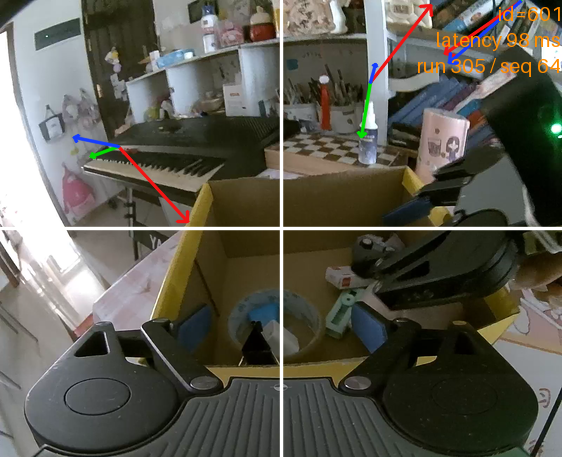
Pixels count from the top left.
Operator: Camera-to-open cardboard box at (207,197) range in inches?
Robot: Around 11in
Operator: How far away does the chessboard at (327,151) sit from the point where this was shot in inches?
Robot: Around 20in
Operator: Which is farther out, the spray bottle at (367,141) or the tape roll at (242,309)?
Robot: The spray bottle
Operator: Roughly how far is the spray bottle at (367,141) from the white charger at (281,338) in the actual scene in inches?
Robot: Around 14in
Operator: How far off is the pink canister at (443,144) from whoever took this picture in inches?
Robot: Around 14in
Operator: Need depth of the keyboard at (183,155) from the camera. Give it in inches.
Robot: Around 26in
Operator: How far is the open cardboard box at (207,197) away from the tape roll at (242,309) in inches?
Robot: Around 5in
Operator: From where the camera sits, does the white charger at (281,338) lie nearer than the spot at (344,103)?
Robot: Yes
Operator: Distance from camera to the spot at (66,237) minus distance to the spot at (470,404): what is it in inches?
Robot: Around 71in
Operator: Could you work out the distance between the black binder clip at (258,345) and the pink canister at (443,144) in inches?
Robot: Around 16in
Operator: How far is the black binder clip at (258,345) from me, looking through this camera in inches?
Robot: Around 7in
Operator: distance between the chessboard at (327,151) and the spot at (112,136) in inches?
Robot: Around 88in
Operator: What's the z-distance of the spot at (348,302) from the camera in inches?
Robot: Around 10in
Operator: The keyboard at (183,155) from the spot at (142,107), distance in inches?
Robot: Around 30in
